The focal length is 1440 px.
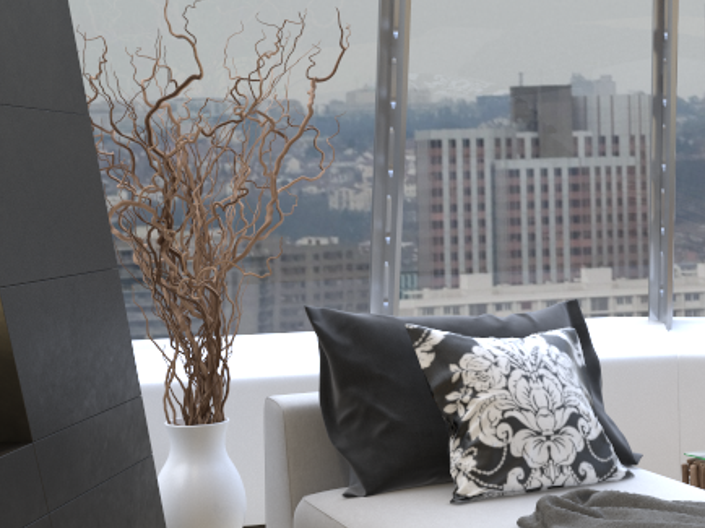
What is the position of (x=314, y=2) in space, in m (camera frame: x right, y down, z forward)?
(-0.16, -1.07, 5.92)

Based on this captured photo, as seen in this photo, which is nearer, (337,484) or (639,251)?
(337,484)

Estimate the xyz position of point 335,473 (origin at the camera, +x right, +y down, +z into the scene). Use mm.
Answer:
(-48, 674, 4793)

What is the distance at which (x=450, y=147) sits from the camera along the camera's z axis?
6211mm

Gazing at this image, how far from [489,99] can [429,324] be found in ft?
5.67

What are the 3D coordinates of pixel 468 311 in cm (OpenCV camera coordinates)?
(52, 21, 649)

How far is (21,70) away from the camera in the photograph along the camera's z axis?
3685 millimetres

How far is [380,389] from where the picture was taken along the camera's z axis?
4577mm

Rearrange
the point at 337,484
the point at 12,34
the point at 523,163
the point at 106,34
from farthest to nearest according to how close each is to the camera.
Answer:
1. the point at 523,163
2. the point at 106,34
3. the point at 337,484
4. the point at 12,34

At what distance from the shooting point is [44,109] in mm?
3827

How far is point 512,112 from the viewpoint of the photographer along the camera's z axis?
20.3 ft

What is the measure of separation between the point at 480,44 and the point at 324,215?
99cm

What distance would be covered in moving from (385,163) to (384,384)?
1781 millimetres

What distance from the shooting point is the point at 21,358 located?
12.2ft

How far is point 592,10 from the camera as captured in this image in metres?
6.09

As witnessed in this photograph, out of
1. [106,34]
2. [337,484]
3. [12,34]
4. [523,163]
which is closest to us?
[12,34]

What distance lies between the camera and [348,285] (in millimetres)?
6362

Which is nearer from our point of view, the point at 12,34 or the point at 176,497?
the point at 12,34

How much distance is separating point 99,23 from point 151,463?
201 cm

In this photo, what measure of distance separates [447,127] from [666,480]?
2.19 metres

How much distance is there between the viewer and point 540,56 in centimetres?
613

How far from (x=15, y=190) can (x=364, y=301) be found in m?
2.90
